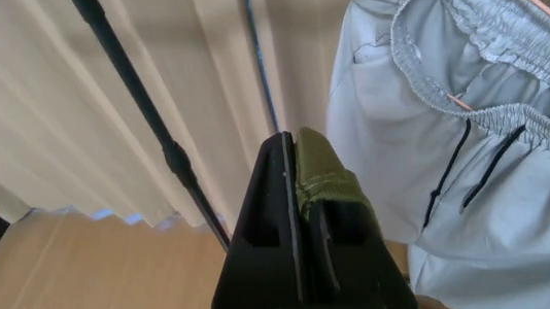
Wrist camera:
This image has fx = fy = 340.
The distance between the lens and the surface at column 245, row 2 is 55.4 centimetres.
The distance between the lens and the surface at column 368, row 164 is 61.9 centimetres.
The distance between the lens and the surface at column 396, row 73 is 43.4 centimetres.
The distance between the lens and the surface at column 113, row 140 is 99.7 centimetres.
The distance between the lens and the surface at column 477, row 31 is 33.6 centimetres.
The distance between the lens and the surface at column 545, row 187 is 31.9 centimetres.
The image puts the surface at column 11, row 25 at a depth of 68.0 centimetres.
